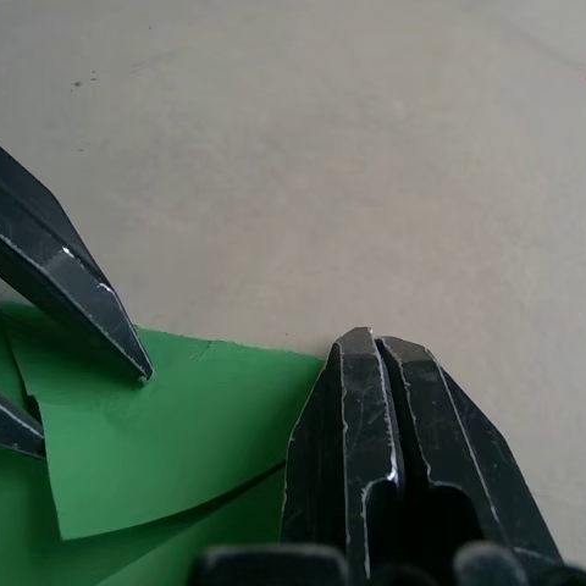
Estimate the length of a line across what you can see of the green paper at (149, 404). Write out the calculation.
Actual size ≈ 3.9 cm
Opposite edges: (128, 526), (162, 333)
Size in pixels = √((162 - 128)² + (526 - 333)²) = 196 px
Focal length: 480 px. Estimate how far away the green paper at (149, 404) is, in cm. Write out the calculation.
Distance = focal length · actual size / size in pixels = 480 · 3.9 / 196 = 9.6 cm
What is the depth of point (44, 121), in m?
0.145
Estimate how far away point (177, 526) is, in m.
0.082
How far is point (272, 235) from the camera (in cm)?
12.1
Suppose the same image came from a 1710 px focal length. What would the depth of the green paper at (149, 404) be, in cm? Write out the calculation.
Distance = focal length · actual size / size in pixels = 1710 · 3.9 / 196 = 34.0 cm
